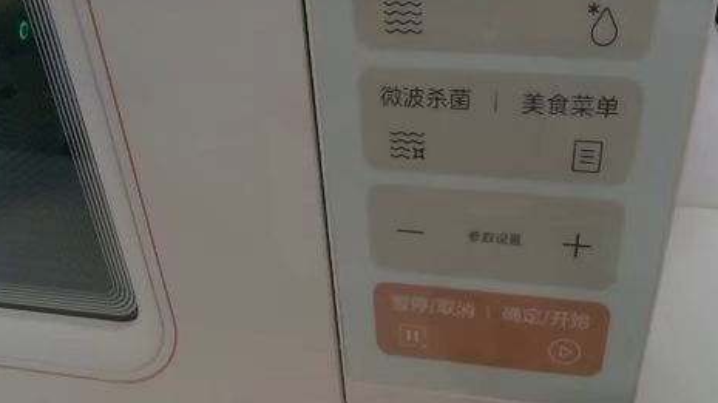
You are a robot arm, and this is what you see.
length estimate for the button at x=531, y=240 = 5.7 centimeters
